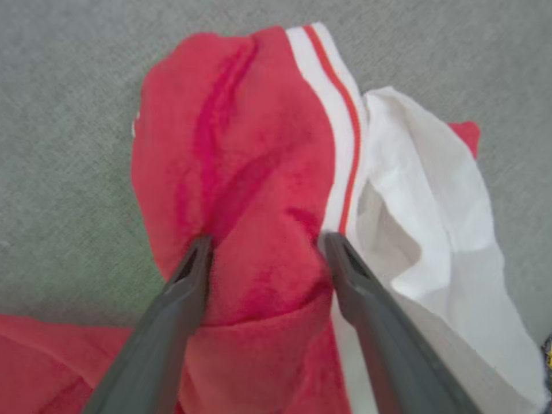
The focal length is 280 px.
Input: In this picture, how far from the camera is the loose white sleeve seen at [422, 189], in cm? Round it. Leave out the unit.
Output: 13
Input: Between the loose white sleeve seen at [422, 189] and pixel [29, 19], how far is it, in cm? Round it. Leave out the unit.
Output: 19
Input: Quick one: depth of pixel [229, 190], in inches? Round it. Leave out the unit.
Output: 4
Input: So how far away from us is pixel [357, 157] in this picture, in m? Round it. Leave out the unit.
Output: 0.12
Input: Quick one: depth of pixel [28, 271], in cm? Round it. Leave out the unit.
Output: 12
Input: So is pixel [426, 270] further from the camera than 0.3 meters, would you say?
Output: No.
